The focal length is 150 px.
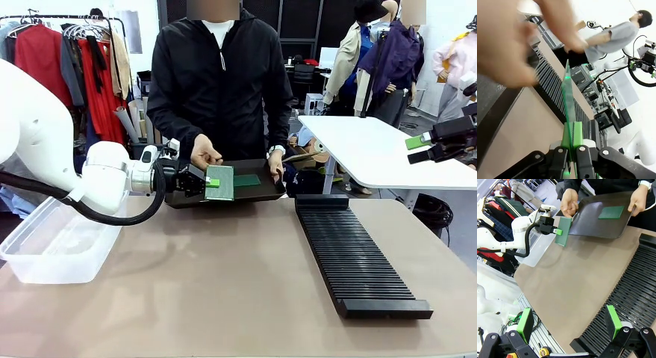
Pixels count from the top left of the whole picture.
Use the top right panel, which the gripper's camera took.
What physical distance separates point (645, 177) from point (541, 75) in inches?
17.80

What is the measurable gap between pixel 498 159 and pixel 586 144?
184 mm

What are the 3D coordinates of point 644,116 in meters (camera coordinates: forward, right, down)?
(3.287, 1.912, 0.659)

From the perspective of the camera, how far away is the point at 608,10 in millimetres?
3228

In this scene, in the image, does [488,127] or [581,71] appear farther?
[581,71]

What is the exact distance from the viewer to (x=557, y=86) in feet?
1.811

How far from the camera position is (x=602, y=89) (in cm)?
242.6

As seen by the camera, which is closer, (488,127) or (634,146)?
(488,127)

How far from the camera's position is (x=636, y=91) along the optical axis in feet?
7.171

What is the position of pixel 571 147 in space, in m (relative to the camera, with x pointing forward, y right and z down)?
(0.110, 0.004, 0.045)

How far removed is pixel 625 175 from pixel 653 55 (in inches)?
24.69

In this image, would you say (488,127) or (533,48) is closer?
(488,127)

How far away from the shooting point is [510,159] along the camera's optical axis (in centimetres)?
24.1

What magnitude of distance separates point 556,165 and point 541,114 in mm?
334

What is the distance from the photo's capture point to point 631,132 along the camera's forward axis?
318.2 cm

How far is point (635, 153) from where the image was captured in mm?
731

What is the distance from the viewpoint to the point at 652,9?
9.888ft
